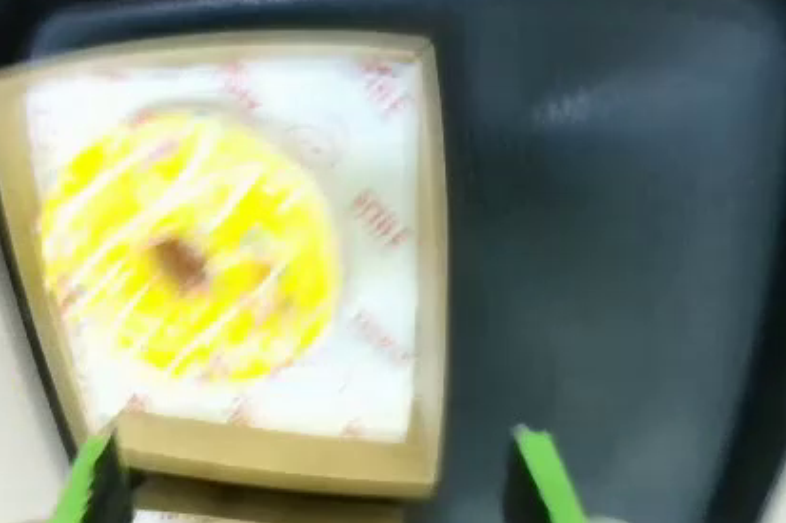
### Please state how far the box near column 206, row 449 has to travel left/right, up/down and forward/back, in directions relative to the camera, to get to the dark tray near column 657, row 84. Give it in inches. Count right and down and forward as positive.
[+5, -5, -2]

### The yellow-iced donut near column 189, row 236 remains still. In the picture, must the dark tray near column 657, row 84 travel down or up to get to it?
down

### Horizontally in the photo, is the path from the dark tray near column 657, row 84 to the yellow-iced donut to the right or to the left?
left

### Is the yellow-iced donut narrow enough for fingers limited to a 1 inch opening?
no

